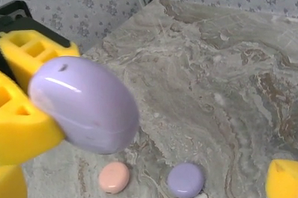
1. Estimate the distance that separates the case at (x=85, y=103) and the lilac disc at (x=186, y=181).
approx. 32.3cm
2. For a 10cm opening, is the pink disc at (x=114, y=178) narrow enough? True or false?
true
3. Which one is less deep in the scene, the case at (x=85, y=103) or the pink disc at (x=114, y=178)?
the case
